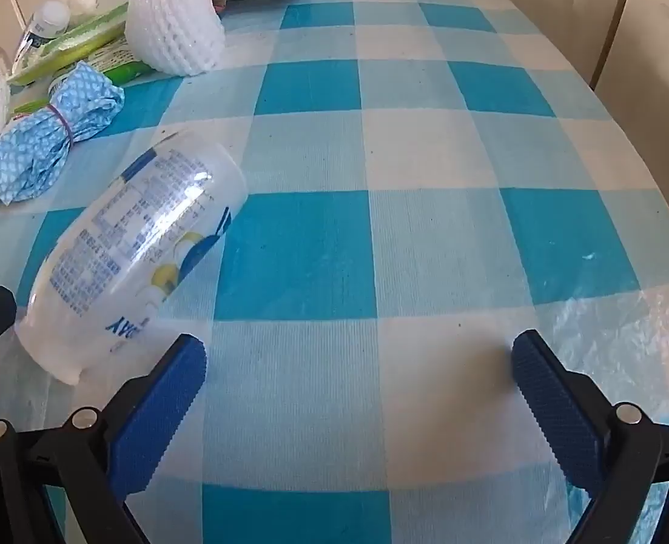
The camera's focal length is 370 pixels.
Which sits further from the lens, the spot at pixel <520, 164> or the spot at pixel <213, 500>?
the spot at pixel <520, 164>
Taking depth into account, what's the distance between the spot at pixel <105, 0> and the spot at pixel <245, 131> (cm)?
around 37.3 cm
Range to the spot at pixel <105, 0> (cm)?
around 30.0 cm
I'd like the distance from the camera to the spot at pixel <170, 336>. Give it in cm.
around 12.2 cm
Depth-wise, which is further back, the spot at pixel <245, 131> or the spot at pixel <243, 426>?
the spot at pixel <245, 131>
what is distance of the spot at pixel <319, 116> to the camera
Give it in cm.
around 17.4 cm
